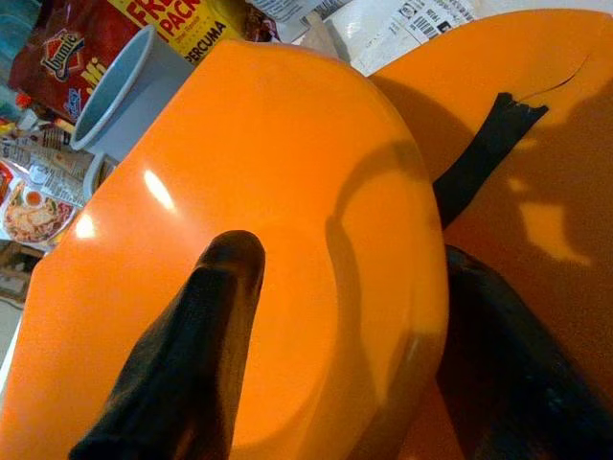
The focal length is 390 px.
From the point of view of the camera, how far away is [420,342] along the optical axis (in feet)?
0.212

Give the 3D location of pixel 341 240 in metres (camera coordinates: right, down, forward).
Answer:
(0.011, 0.005, 0.124)

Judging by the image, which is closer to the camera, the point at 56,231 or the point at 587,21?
the point at 587,21

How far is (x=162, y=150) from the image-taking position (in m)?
0.193

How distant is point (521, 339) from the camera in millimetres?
63

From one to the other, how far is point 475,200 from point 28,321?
223 millimetres

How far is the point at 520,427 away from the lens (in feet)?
0.198

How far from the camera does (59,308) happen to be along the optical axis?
20.6 cm

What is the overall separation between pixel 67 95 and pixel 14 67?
6.4cm

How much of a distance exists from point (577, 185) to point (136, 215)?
192 mm

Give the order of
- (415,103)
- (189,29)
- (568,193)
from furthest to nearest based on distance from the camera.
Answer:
(189,29), (415,103), (568,193)

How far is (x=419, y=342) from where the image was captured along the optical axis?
0.064 m

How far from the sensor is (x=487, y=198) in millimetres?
110

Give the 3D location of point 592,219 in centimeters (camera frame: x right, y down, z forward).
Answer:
(6.8, -0.1, 9.2)

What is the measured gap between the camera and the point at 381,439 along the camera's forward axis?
65 millimetres

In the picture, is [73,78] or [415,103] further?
[73,78]

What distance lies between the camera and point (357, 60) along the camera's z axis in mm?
224

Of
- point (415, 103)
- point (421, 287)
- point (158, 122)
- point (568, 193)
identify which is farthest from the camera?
point (158, 122)

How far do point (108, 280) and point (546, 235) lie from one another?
203mm

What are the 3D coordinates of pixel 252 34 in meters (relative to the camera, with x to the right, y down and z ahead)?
(-0.045, -0.160, 0.324)

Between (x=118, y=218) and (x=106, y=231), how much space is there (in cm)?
1.0

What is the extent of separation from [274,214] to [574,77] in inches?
4.52

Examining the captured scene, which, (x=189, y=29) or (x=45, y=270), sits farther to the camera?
(x=189, y=29)
